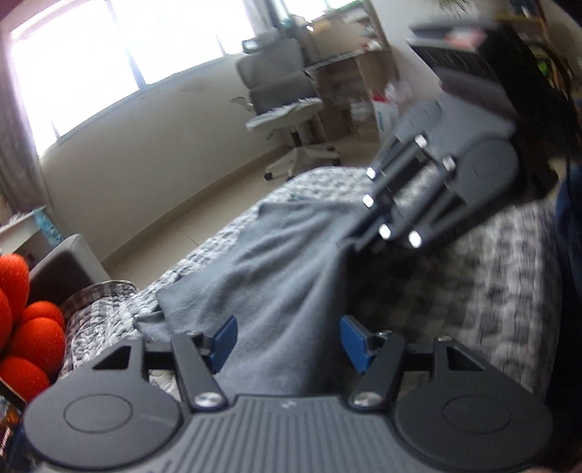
- camera to the spot at (323, 135) distance pls
Use cm. Spell it out.
- Two hundred twenty-two centimetres.
- camera to the spot at (415, 152) distance pls
Use cm. Spell it out.
- Seventeen centimetres.
- camera to the spot at (264, 140) distance pls
Use cm. Spell it out.
- Two hundred thirty-one centimetres.
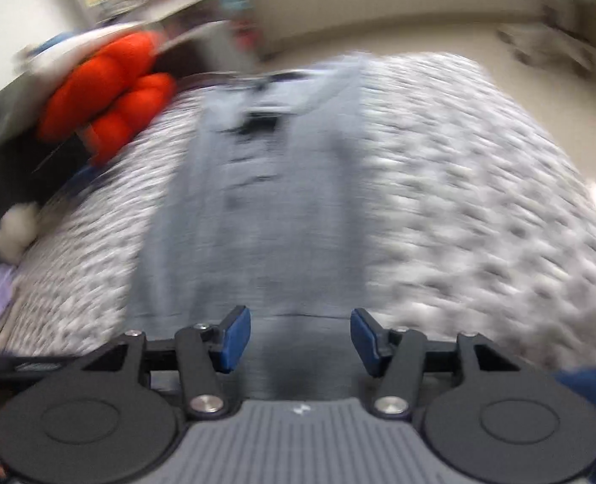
- camera to the spot at (304, 239) distance pls
Use cm. Spell it out.
- Twenty-four centimetres.
- camera to the spot at (182, 108) distance pls
Use cm. Spell it out.
- Sixty-two centimetres.
- camera to the spot at (175, 163) distance pls
Use cm. Spell it out.
- Forty-two centimetres.
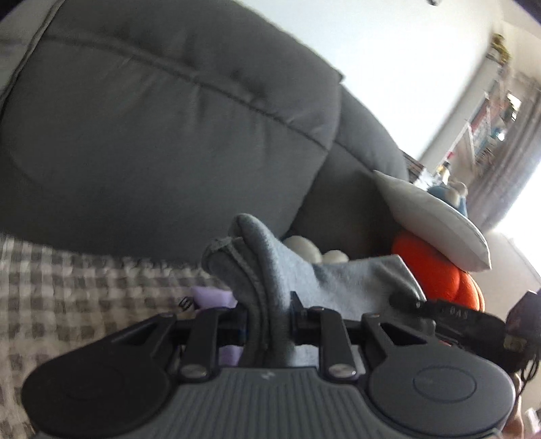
- camera to the spot at (345, 257) distance pls
Use cm. Spell it out.
- Forty-eight centimetres.
- camera to the spot at (356, 131) distance pls
Use cm. Spell it out.
- Fifty-six centimetres.
- camera to the spot at (176, 39) distance pls
Use cm. Spell it out.
- Twenty-six centimetres.
